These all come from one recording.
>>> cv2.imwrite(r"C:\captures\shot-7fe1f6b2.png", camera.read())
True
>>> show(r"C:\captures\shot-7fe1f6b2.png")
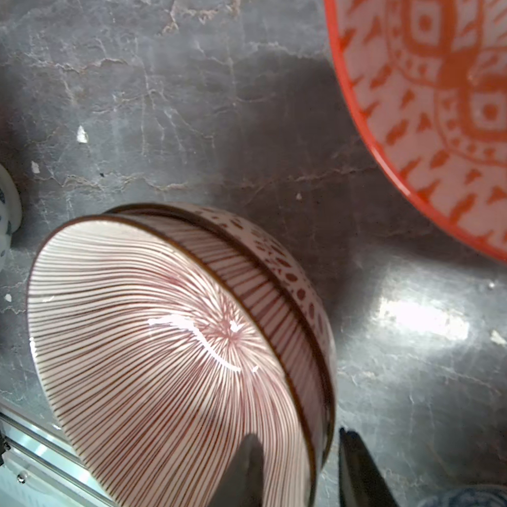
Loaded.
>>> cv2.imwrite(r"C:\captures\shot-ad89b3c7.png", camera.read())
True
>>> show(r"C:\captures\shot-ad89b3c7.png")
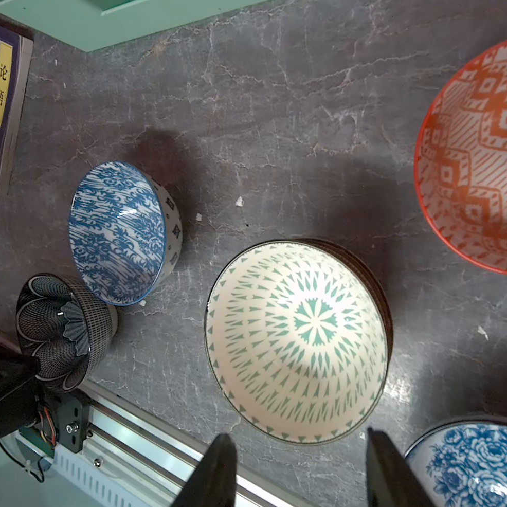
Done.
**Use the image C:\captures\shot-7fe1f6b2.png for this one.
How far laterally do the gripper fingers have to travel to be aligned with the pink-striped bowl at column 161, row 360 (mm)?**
Approximately 61 mm left.

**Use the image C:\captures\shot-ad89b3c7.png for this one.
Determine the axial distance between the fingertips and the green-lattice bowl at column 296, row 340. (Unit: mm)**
I'd say 140 mm.

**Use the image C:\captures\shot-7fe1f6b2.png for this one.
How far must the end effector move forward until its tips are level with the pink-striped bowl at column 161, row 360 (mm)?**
55 mm.

